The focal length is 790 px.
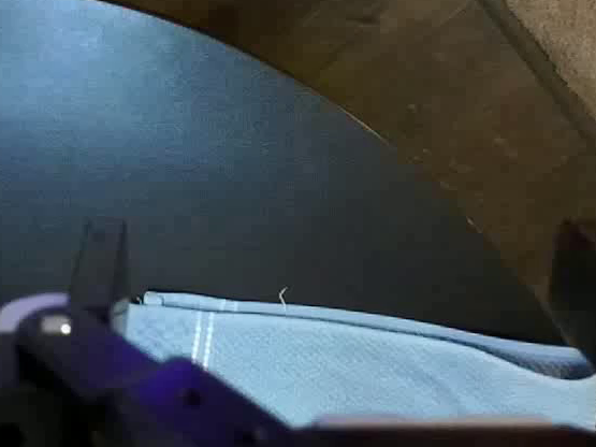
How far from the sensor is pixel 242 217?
54.3 cm

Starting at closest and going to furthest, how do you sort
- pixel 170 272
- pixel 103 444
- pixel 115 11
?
pixel 103 444
pixel 115 11
pixel 170 272

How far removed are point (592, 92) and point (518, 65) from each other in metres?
0.12

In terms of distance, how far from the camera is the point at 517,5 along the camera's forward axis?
50.44 inches

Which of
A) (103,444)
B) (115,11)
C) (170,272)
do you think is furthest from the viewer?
(170,272)

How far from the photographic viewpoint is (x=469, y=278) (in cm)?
56.0

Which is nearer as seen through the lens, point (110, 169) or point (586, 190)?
point (110, 169)

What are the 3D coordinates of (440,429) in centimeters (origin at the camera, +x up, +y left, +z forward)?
(-2.5, -1.7, 10.2)

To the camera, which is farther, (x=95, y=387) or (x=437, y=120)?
(x=437, y=120)

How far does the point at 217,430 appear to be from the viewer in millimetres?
87

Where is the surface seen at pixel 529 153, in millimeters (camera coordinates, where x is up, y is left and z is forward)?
(120, -382, 1372)

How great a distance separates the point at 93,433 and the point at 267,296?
1.523ft

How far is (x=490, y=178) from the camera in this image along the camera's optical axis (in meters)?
1.38

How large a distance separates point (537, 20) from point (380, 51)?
0.802 feet

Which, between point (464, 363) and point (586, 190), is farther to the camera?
point (586, 190)

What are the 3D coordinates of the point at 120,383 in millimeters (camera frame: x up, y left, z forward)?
(-19, 22, 95)

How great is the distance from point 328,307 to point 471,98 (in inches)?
34.01

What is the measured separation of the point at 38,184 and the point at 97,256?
42.0cm

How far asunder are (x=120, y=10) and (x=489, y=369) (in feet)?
1.15

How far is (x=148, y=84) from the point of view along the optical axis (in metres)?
0.51

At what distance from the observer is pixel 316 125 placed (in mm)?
525

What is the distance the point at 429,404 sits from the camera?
0.58 meters

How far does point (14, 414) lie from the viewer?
0.11m
